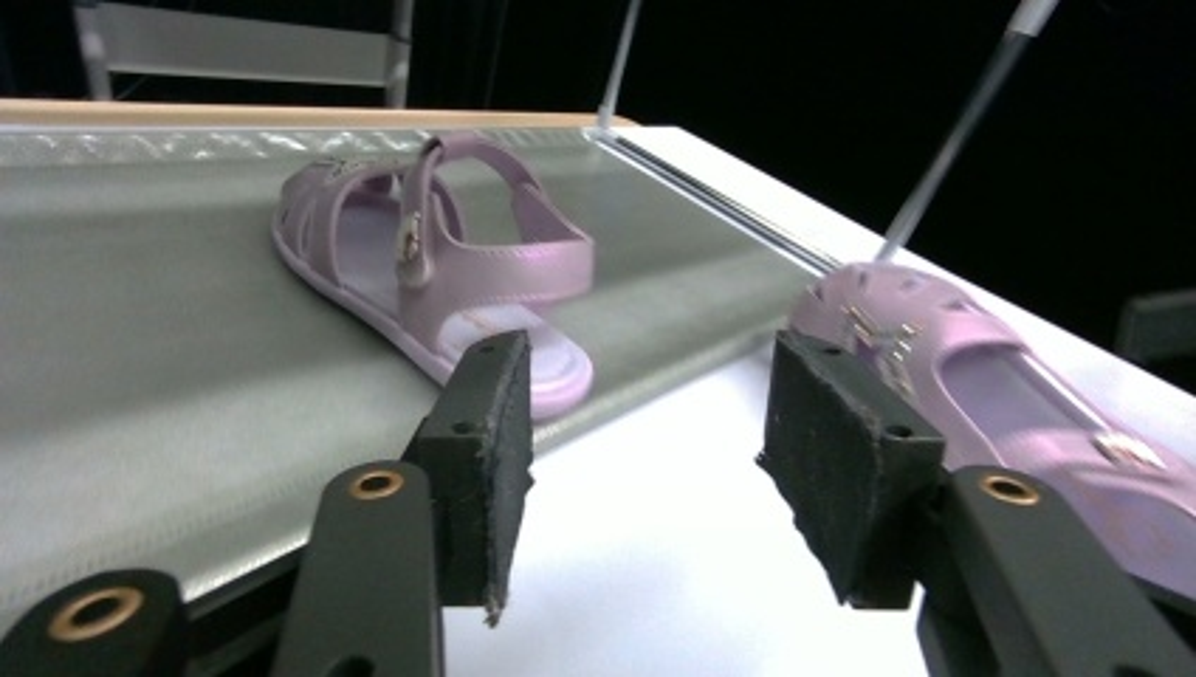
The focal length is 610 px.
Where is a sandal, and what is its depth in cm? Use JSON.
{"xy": [441, 289], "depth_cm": 19.4}
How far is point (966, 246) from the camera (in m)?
1.10
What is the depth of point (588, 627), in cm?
16.7
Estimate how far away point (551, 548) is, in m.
0.18
